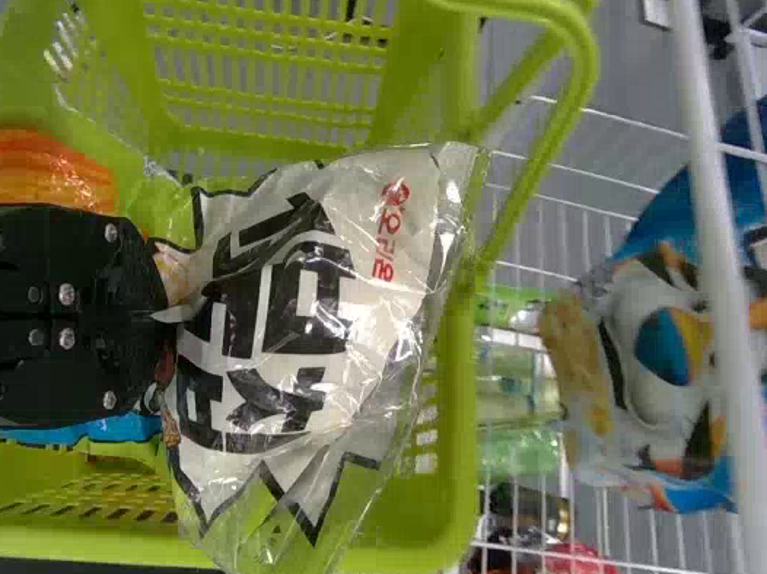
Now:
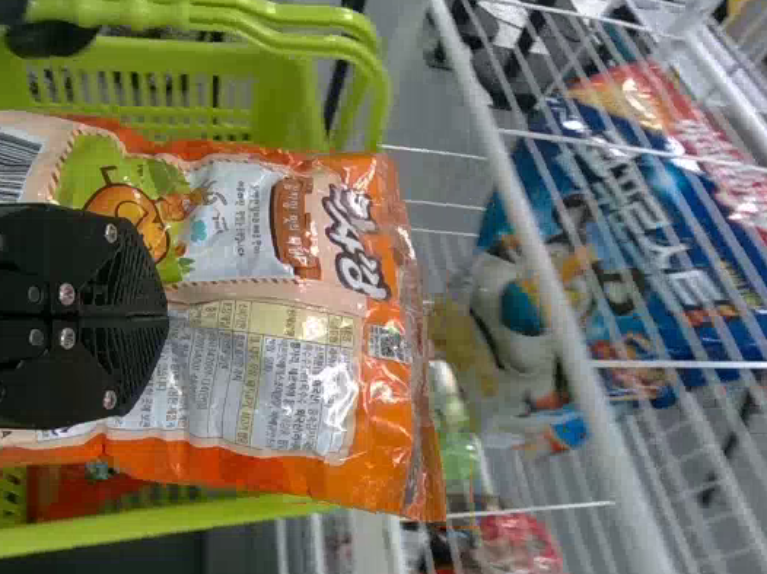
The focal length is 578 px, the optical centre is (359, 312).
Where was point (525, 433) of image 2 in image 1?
[629, 480]
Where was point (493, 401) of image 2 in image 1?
[601, 440]
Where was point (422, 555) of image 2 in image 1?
[477, 554]
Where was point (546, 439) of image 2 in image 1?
[652, 495]
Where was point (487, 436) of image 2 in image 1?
[581, 469]
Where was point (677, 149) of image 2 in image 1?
out of view
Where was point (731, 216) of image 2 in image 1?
out of view
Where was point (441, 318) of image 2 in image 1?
[557, 320]
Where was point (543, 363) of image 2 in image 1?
[677, 421]
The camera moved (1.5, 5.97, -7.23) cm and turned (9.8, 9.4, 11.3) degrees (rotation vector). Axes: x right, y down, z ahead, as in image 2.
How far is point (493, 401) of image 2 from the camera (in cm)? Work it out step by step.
Match in image 1: (601, 440)
Lens distortion: small
Corrected for the turn = (601, 440) rotated by (-9.8, -9.4, -11.3) degrees = (534, 496)
Parallax in y = 496 - 401 = 95 px
Pixels from centre = 496 - 312 = 184 px
Depth = (focal length * move down - pixels from centre * move ahead) / parallax = (578 * 5.97 - 184 * (-7.23)) / 95 = (3450.66 - (-1330.32)) / 95 = 4780.98 / 95 = 50.3 cm
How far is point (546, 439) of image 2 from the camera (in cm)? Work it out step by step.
Match in image 1: (652, 495)
Lens distortion: small
Corrected for the turn = (652, 495) rotated by (-9.8, -9.4, -11.3) degrees = (594, 539)
Parallax in y = 539 - 439 = 100 px
Pixels from centre = 539 - 312 = 227 px
Depth = (focal length * move down - pixels from centre * move ahead) / parallax = (578 * 5.97 - 227 * (-7.23)) / 100 = (3450.66 - (-1641.21)) / 100 = 5091.87 / 100 = 50.9 cm
